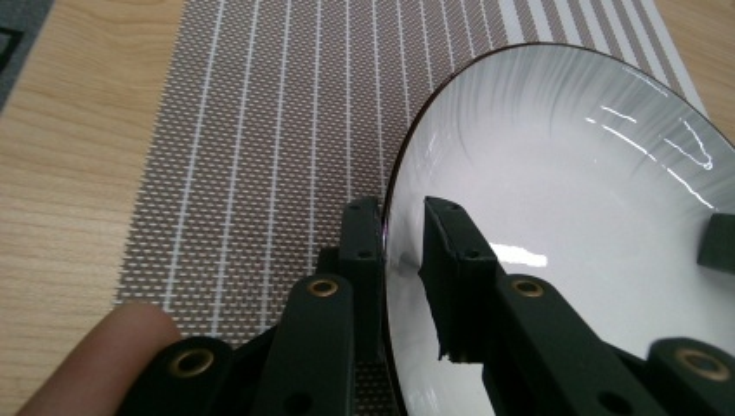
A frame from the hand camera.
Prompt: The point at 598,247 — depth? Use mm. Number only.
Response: 151

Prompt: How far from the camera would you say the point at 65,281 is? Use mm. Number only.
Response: 95

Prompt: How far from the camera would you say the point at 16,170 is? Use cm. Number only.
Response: 10.1

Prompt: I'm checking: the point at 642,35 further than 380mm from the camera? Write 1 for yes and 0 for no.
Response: 0

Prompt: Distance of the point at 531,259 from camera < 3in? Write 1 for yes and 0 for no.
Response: 0

